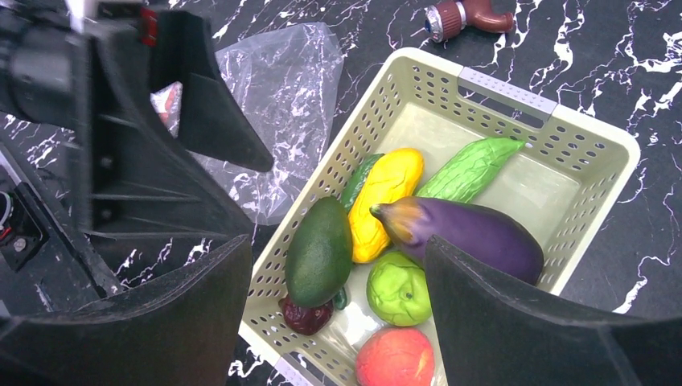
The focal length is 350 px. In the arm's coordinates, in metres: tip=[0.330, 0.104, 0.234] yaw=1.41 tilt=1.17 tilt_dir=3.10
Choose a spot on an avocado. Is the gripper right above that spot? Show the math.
Avocado: at (319, 249)
Going straight down, the gripper lands at: (388, 268)
Offset right in the image ≈ -0.053 m
Offset up in the image ≈ 0.015 m
Image right, in the arm's axes = (cos(yaw), sin(yaw)) = (cos(1.41), sin(1.41)) = (0.160, 0.987)
Image up, in the arm's axes = (-sin(yaw), cos(yaw)) = (-0.987, 0.160)
Move = offset right × image right + offset up × image up = -0.053 × (0.160, 0.987) + 0.015 × (-0.987, 0.160) = (-0.023, -0.050) m
New position = tip + move = (0.330, 0.104) + (-0.023, -0.050) = (0.307, 0.054) m
Distance to move = √((-0.023)² + (-0.050)²) = 0.055 m
Lined up (within 0.02 m)? 0.055 ≥ 0.02, so no
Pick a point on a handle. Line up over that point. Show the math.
Handle: at (470, 14)
Going straight down, the gripper lands at: (388, 268)
Offset right in the image ≈ 0.097 m
Offset up in the image ≈ 0.264 m
Image right, in the arm's axes = (cos(yaw), sin(yaw)) = (cos(1.41), sin(1.41)) = (0.160, 0.987)
Image up, in the arm's axes = (-sin(yaw), cos(yaw)) = (-0.987, 0.160)
Move = offset right × image right + offset up × image up = 0.097 × (0.160, 0.987) + 0.264 × (-0.987, 0.160) = (-0.245, 0.138) m
New position = tip + move = (0.330, 0.104) + (-0.245, 0.138) = (0.085, 0.242) m
Distance to move = √((-0.245)² + 0.138²) = 0.281 m
Already lined up (within 0.02 m)? 0.281 ≥ 0.02, so no
